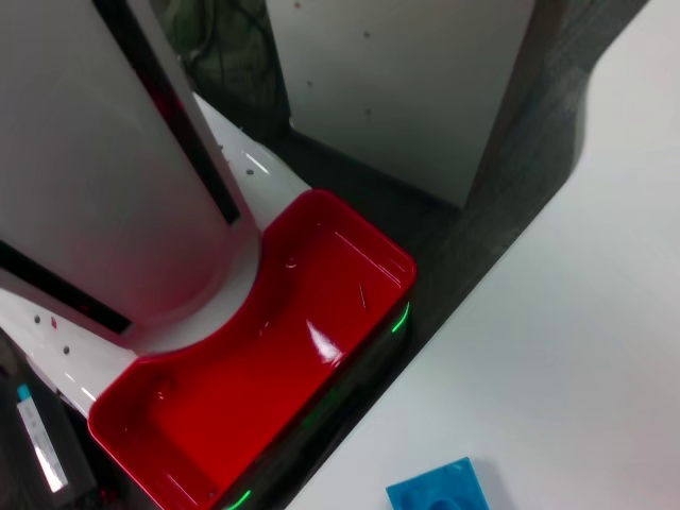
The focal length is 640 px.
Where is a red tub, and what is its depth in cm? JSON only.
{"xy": [276, 351], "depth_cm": 74.2}
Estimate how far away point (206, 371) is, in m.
0.729
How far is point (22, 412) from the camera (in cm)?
87.8
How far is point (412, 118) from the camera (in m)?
0.871
